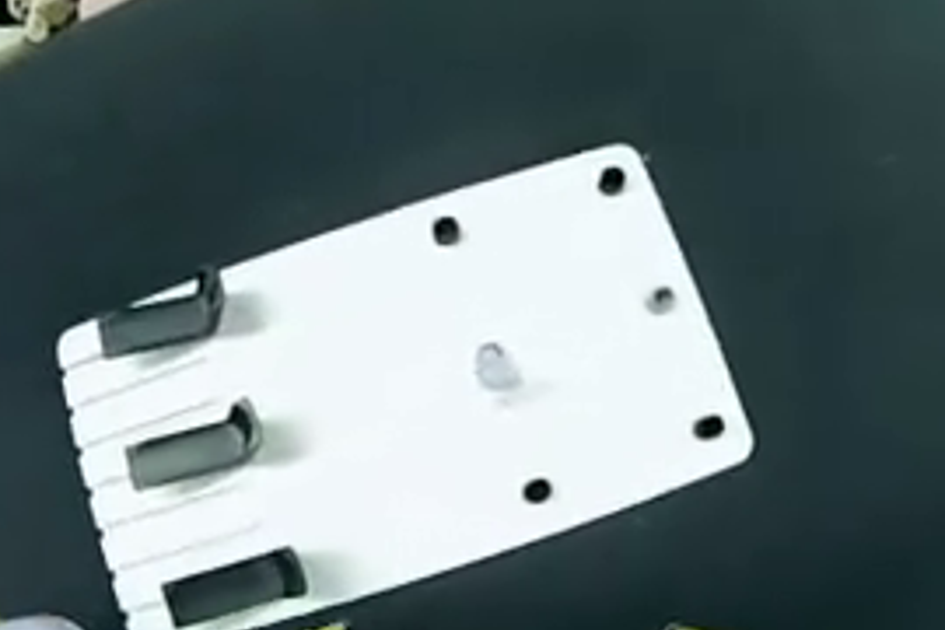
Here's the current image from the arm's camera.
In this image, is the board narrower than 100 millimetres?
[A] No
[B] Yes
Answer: [A]
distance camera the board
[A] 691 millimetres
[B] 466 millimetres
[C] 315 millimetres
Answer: [C]
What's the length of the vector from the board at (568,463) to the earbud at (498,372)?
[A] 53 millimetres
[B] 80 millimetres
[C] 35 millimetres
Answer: [A]
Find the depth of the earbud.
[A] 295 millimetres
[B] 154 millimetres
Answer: [A]
